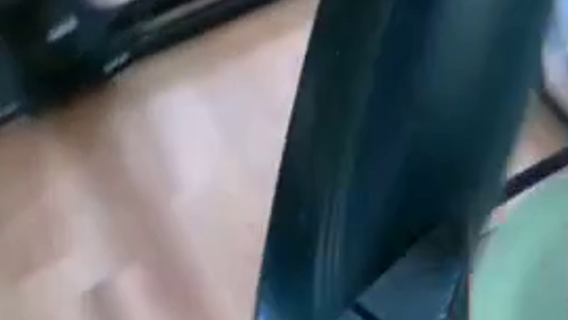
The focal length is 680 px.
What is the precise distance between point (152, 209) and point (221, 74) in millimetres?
157

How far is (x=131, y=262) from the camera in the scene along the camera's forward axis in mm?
607

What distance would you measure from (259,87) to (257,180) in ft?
0.357

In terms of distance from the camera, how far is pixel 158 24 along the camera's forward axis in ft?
2.469

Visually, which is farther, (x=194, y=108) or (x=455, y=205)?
(x=194, y=108)

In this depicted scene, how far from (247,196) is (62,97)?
239 mm

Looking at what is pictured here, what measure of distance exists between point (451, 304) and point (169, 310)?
0.517m

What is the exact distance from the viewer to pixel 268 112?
66.7 centimetres

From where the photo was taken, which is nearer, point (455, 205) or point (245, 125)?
point (455, 205)

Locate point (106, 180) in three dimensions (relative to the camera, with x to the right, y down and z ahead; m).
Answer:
(-0.152, 0.017, 0.664)

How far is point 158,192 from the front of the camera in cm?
64.2

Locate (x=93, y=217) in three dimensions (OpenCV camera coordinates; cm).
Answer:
(-15.7, 4.9, 64.2)

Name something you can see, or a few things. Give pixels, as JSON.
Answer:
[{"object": "teal plate", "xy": [396, 68]}]

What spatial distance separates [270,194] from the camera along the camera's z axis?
61.2 centimetres

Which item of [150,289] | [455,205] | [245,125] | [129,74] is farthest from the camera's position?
[129,74]

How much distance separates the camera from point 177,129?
2.232 feet

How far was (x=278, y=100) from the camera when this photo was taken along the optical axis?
67.3 centimetres

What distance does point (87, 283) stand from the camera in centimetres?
60.5
